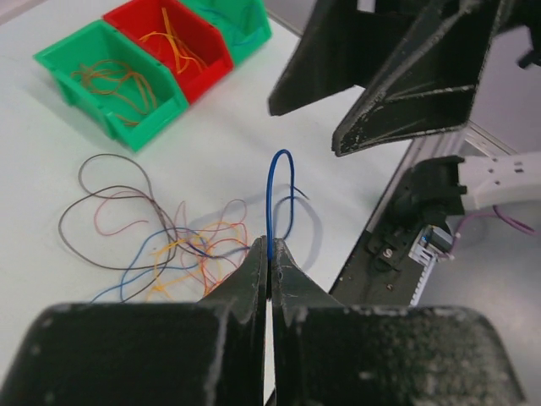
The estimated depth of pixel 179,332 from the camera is 3.3 cm.
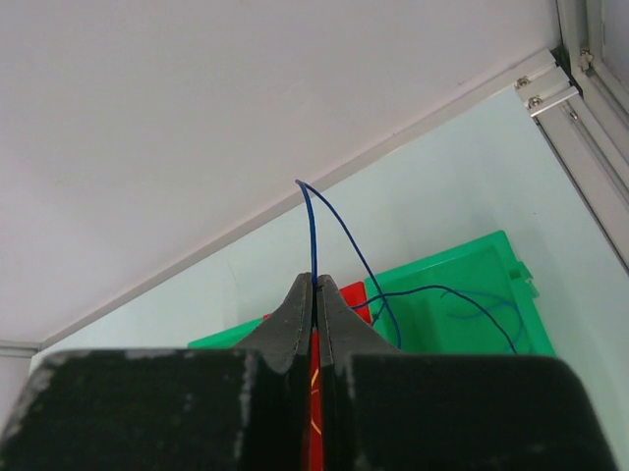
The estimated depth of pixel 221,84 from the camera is 37.8 cm.
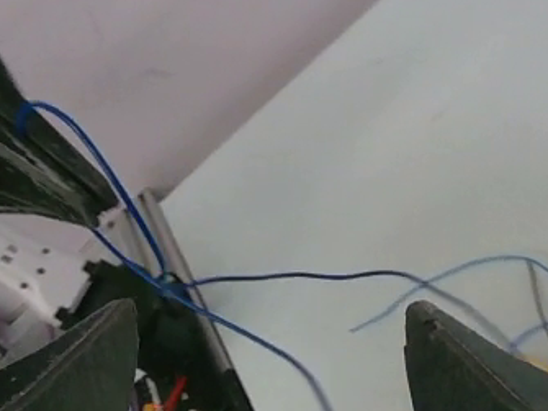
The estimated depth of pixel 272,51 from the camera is 88.4 cm.
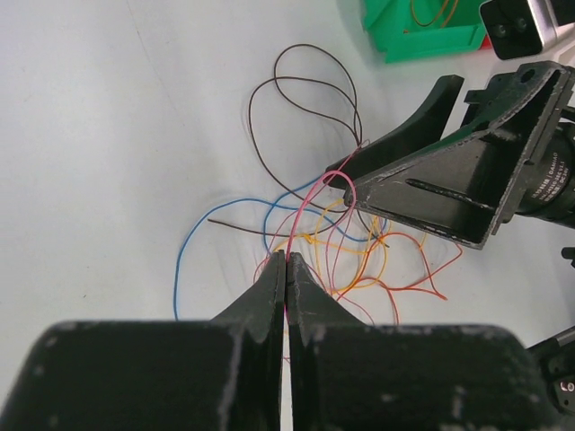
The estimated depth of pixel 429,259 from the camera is 40.0 cm.
